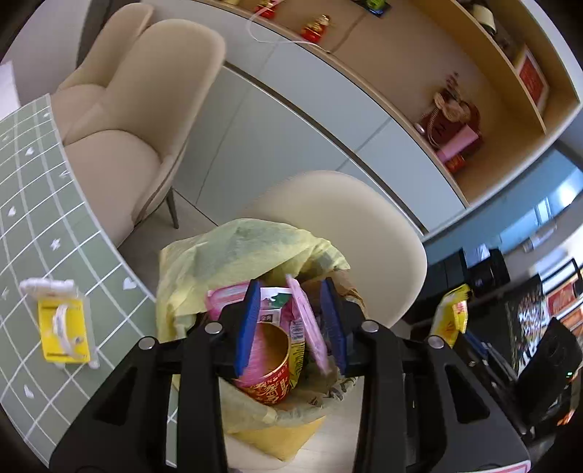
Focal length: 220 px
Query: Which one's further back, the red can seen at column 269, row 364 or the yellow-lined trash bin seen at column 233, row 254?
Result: The yellow-lined trash bin is the more distant one.
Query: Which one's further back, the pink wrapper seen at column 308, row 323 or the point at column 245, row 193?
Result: The point at column 245, row 193 is the more distant one.
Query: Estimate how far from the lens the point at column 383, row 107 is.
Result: 53.6 centimetres.
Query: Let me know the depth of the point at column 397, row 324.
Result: 157.4 centimetres, roughly.
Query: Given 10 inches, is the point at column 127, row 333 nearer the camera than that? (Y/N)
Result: Y
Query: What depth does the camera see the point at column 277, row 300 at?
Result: The camera is 21.5 centimetres from the point at column 277, row 300.
